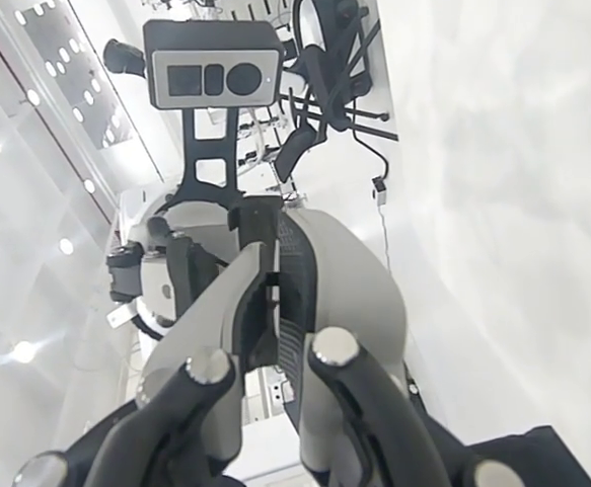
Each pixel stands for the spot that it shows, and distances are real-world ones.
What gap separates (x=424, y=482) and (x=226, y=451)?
0.038 meters

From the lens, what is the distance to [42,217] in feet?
20.551

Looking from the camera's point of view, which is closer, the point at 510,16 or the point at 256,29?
the point at 510,16

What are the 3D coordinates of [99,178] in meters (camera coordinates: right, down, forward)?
(-3.125, -1.027, 6.947)

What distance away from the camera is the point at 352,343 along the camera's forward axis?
0.086m

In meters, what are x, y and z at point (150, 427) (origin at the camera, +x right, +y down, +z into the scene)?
(-0.025, 0.031, 0.075)

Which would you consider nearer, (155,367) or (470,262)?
(155,367)

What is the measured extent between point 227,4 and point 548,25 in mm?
2705

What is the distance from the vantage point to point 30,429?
5.671m

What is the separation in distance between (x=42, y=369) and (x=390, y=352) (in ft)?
22.342

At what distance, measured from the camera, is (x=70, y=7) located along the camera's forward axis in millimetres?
6257

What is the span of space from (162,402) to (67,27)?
25.622 feet

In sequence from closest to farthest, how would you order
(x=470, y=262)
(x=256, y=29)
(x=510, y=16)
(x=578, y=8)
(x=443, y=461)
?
(x=443, y=461), (x=578, y=8), (x=510, y=16), (x=256, y=29), (x=470, y=262)

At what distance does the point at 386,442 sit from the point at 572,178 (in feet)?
0.521

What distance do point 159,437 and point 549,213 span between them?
0.196 meters

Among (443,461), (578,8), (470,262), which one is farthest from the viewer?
(470,262)

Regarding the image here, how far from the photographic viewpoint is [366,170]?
362.3cm

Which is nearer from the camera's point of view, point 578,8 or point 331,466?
point 331,466

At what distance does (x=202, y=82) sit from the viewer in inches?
8.50

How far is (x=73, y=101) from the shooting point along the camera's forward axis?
21.879 ft

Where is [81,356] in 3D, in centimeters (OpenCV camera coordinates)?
(-320.3, 168.5, 651.2)

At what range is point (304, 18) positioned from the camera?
2.489 metres

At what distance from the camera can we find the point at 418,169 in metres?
0.363
